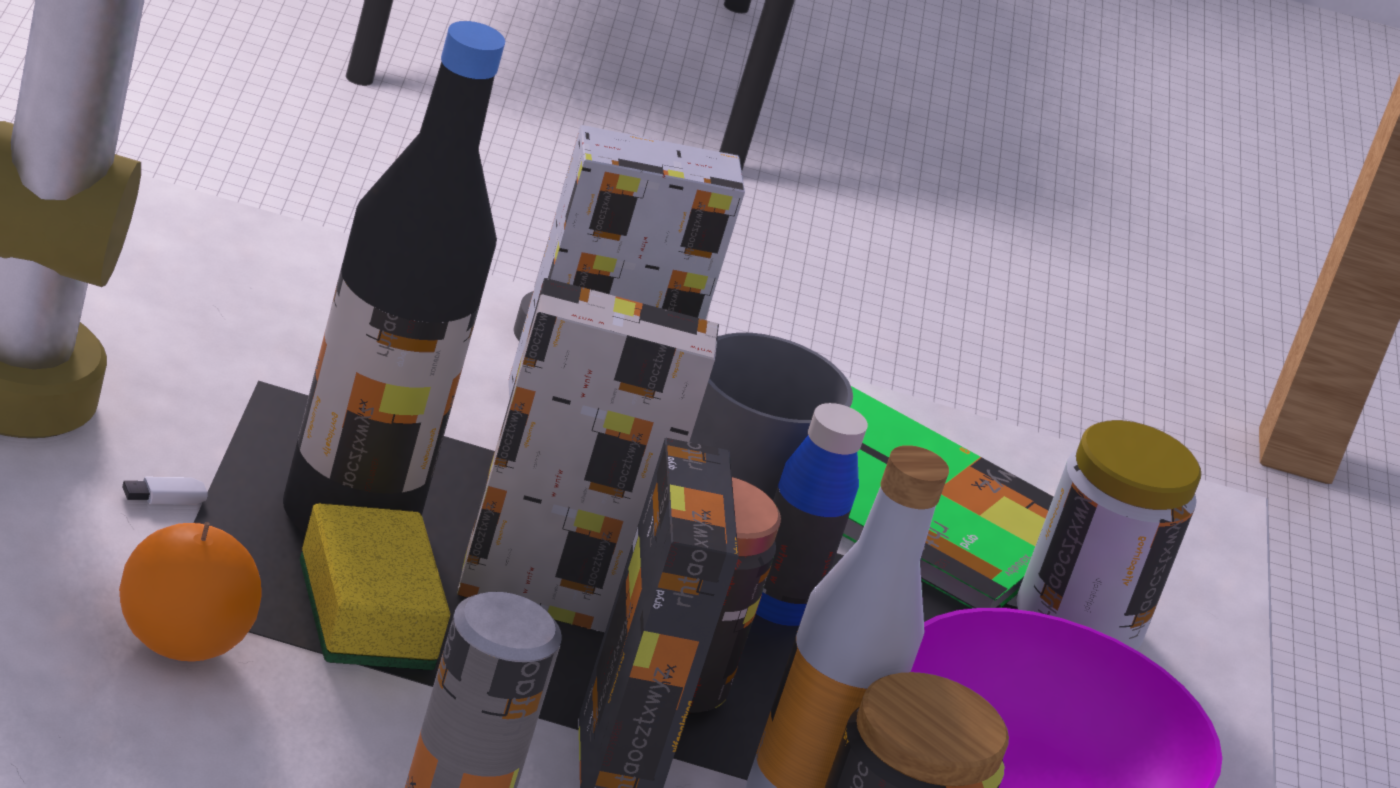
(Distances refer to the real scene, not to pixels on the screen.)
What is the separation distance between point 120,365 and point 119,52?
0.839 feet

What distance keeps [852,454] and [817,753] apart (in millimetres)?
228

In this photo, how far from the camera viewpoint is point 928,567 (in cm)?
232.6

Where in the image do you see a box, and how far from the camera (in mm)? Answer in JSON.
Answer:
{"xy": [584, 448], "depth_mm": 2142}

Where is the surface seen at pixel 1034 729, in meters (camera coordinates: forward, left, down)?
(2.223, -0.183, 0.183)

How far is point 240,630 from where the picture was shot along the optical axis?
2.061 m

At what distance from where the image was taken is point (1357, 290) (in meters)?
3.768

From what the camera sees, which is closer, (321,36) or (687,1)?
(321,36)

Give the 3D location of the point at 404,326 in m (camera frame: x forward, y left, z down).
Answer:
(2.130, 0.154, -0.035)

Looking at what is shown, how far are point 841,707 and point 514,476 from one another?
0.793 ft

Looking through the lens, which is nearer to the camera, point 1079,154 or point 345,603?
point 345,603

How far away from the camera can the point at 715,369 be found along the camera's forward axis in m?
2.296

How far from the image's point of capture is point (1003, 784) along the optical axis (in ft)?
7.129

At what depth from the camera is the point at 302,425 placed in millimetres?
2200

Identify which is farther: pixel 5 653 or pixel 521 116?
pixel 521 116

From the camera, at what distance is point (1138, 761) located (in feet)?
7.244

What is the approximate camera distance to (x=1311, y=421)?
384.2 cm

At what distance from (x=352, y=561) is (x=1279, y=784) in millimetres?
1479
